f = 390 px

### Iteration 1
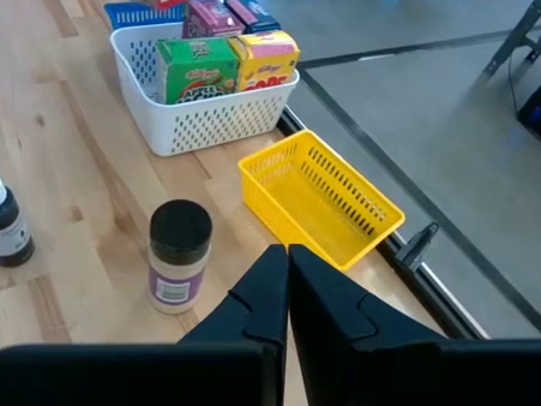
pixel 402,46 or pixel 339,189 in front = pixel 339,189
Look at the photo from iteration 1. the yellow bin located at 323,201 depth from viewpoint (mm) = 464

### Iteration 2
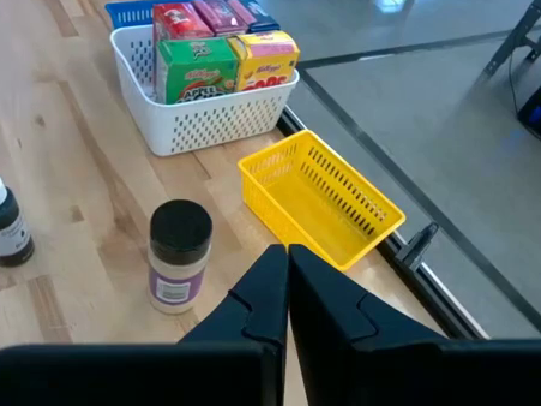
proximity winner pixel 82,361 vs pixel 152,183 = pixel 82,361
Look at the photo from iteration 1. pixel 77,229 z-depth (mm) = 373

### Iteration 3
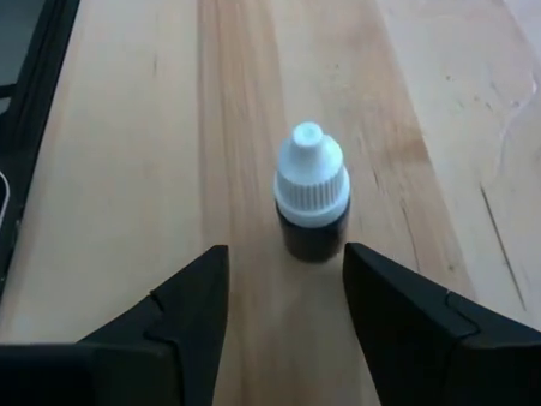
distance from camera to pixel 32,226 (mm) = 130

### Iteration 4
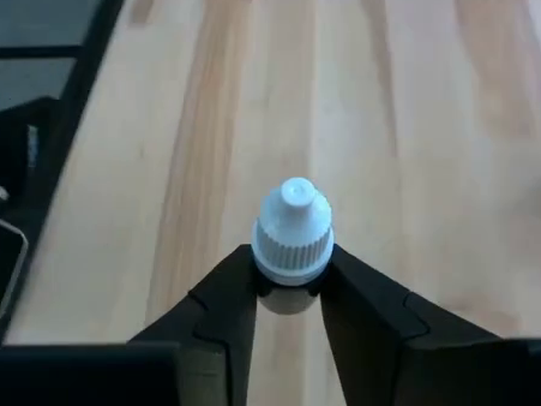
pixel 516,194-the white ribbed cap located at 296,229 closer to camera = white ribbed cap located at 296,229
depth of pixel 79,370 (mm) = 35

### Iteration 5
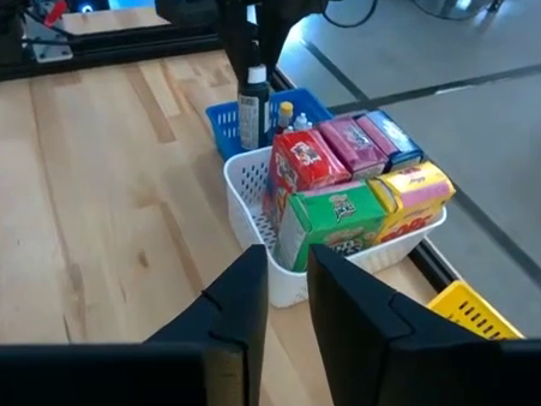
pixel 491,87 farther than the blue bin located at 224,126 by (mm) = 1873
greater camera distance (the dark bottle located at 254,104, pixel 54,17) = pixel 54,17
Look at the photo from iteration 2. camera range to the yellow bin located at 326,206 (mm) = 462
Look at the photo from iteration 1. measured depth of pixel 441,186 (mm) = 1855
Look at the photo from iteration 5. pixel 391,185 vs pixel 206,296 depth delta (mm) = 263
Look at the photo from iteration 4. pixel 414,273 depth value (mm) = 180
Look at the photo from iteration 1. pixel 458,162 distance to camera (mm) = 1997
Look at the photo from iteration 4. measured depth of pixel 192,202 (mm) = 205
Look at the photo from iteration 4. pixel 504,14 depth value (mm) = 249
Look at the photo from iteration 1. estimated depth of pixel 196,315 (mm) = 353
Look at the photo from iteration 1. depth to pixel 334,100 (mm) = 2089
